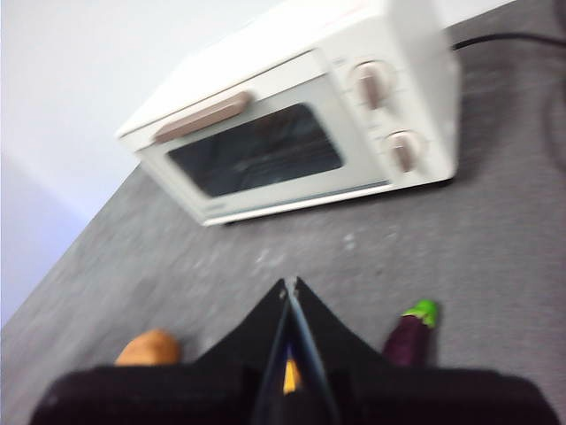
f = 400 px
Question: i need the depth for the potato at pixel (149,348)
A rough figure will do. Answer in a sentence.
Answer: In this image, the depth of the potato at pixel (149,348) is roughly 416 mm.

Question: Tell me the distance from the camera to the surface at (277,269). A rough figure will do. Answer in a sentence.
Answer: The range from the camera to the surface at (277,269) is 475 mm.

Question: By what amount is the surface at (72,107) deeper than the surface at (328,324)? A rough figure will do. Answer in a sentence.
Answer: The extra depth of the surface at (72,107) over the surface at (328,324) is 883 mm.

Question: Camera distance of the surface at (252,68)? A rough figure will do. Answer in a sentence.
Answer: The surface at (252,68) appears at a camera distance of 364 mm.

Question: Quick one: the surface at (238,187) or the surface at (431,298), which is farther out from the camera? Answer in a sentence.
Answer: Comparing the surface at (238,187) and the surface at (431,298), the more distant object is the surface at (238,187).

